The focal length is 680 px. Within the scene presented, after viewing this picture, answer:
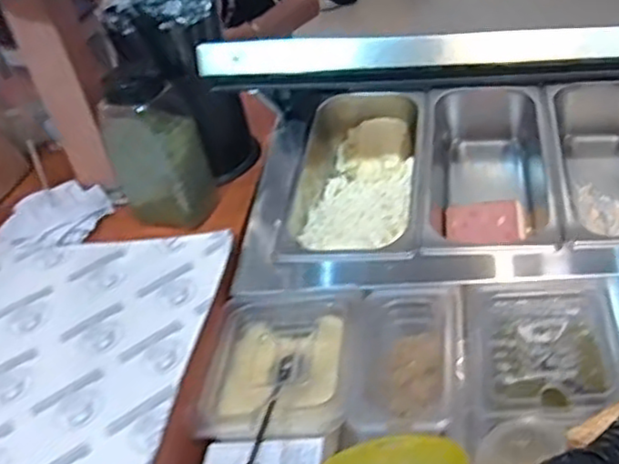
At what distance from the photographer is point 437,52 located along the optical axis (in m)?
0.66

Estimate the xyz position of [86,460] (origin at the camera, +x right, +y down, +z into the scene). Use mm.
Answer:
(-184, 194, 697)

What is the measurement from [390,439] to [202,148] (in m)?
0.44

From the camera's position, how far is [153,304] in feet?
2.72

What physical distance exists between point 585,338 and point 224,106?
0.57 metres

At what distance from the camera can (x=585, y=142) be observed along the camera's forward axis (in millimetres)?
1011

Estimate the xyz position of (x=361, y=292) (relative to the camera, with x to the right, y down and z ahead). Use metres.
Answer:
(0.063, 0.068, 0.809)

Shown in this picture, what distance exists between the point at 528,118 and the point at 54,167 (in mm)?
714

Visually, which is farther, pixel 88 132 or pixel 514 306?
pixel 88 132

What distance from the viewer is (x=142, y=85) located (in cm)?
83.8

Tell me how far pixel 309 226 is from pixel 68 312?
11.26 inches

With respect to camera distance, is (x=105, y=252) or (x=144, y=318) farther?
(x=105, y=252)

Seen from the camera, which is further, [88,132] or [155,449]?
[88,132]

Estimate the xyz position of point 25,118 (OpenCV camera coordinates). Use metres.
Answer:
(-0.393, -0.170, 1.090)

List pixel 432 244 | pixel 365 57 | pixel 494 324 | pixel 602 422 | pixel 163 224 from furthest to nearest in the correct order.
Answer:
pixel 163 224, pixel 432 244, pixel 494 324, pixel 365 57, pixel 602 422

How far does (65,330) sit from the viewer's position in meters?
0.82

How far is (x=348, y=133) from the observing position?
1062mm

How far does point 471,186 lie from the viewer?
1.03 metres

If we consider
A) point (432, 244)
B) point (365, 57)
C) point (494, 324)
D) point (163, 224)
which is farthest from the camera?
point (163, 224)

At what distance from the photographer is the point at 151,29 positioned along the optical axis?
0.86 m

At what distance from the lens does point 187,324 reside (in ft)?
2.61

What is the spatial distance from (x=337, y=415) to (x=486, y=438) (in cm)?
15.4

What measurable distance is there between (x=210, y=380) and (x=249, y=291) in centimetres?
11.1
